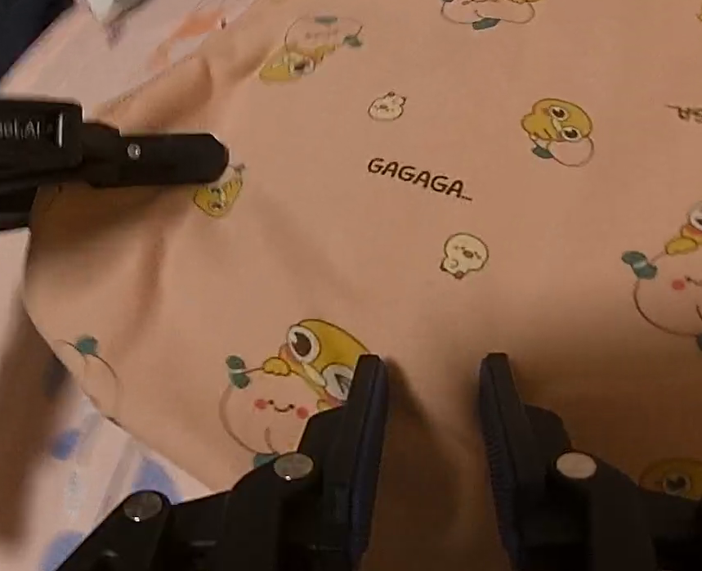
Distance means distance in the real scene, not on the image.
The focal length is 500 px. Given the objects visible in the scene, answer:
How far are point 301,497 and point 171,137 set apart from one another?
0.475 feet

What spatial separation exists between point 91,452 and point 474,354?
0.490 ft

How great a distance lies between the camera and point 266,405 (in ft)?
0.437

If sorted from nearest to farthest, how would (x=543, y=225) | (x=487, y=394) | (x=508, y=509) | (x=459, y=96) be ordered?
1. (x=508, y=509)
2. (x=487, y=394)
3. (x=543, y=225)
4. (x=459, y=96)

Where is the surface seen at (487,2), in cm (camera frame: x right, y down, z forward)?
(5.3, -11.6, 17.7)

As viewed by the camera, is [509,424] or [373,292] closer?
[509,424]

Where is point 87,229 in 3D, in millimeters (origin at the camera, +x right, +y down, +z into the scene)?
(-100, -19, 170)

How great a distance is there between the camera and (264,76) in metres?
0.202

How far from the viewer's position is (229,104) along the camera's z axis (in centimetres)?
20.2

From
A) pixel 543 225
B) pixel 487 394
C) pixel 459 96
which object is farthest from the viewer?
pixel 459 96

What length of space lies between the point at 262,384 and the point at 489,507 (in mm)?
68

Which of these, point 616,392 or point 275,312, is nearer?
point 616,392

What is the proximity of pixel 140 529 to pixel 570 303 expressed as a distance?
106 millimetres

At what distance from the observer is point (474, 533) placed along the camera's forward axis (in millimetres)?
105

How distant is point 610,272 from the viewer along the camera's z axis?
114 mm

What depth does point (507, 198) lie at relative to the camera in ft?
0.448

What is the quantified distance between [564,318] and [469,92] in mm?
87

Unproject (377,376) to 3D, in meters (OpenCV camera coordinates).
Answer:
(0.005, 0.020, 0.110)

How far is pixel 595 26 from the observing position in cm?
15.3

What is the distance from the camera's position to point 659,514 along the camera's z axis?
63mm

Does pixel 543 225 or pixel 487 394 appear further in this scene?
pixel 543 225

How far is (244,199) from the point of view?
0.172m

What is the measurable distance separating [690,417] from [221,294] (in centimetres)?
13.5
